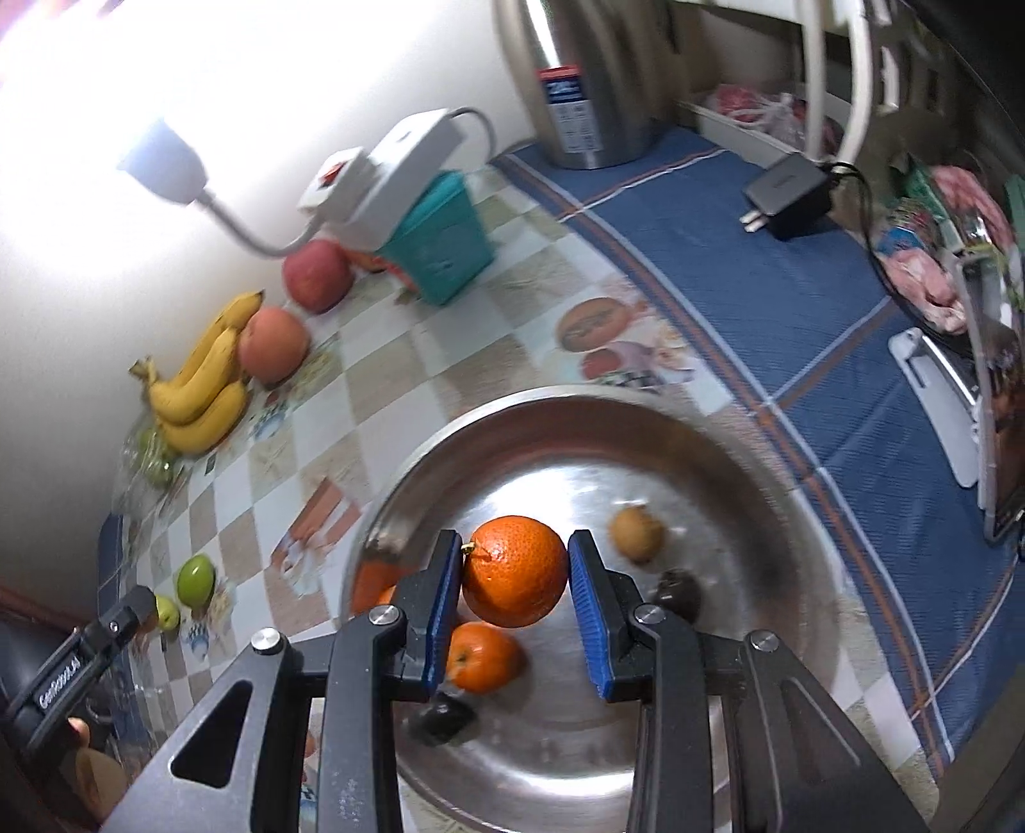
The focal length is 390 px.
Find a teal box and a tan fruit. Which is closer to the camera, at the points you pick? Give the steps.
Teal box: pixel (442, 250), depth ≈ 25.7 cm
Tan fruit: pixel (635, 532), depth ≈ 16.5 cm
Depths: 16.5 < 25.7
Closer: tan fruit
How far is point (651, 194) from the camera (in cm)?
27.5
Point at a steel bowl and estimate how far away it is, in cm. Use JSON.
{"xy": [577, 398], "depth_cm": 19.0}
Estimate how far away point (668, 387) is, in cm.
20.8
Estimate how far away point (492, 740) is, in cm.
16.5
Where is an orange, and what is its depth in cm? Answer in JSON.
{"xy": [516, 584], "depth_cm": 10.7}
